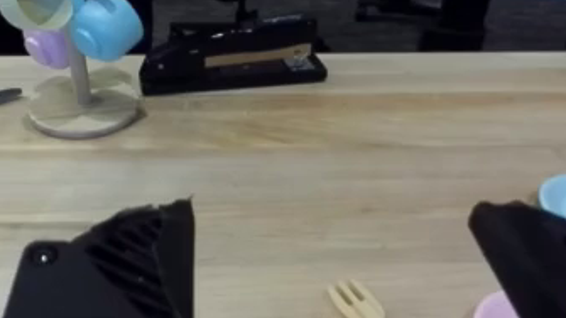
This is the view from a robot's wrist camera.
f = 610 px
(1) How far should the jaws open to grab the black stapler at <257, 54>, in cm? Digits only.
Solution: 5
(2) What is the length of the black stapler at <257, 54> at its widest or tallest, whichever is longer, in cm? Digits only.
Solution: 16
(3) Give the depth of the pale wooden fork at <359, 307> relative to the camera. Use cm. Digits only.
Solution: 37
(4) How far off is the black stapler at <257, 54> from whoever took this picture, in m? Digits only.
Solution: 0.59
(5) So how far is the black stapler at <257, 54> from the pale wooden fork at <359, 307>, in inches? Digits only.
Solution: 11
